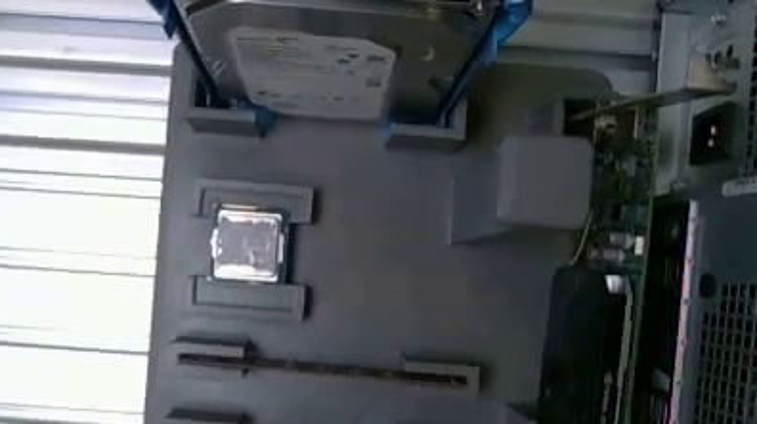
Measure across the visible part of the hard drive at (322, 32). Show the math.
Real size ≈ 11.1 cm
Edge pixels: (161, 15), (496, 51)
Size in pixels = √((496 - 161)² + (51 - 15)²) = 337 px
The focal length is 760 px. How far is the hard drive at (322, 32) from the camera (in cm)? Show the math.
Distance from the camera = focal length × real size / size in pixels = 760 × 11.1 / 337 = 25.0 cm
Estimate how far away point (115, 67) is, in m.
0.38
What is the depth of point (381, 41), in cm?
25.1
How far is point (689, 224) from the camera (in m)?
0.32
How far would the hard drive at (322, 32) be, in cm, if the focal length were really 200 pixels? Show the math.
Distance from the camera = focal length × real size / size in pixels = 200 × 11.1 / 337 = 6.6 cm
